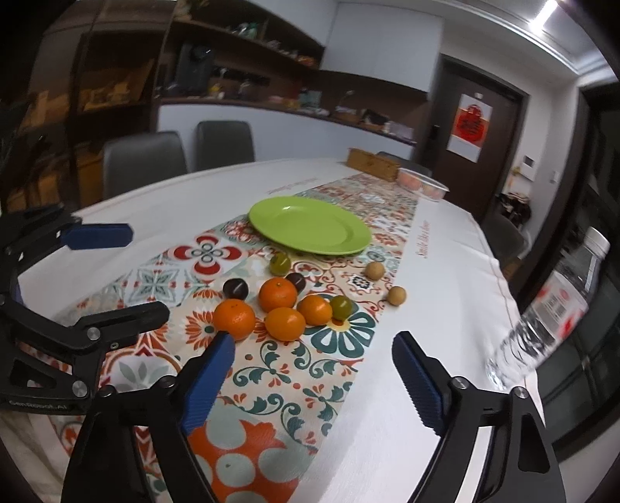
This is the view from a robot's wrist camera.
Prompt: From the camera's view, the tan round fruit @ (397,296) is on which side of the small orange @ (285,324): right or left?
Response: right

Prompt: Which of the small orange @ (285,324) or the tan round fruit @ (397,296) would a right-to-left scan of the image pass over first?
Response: the tan round fruit

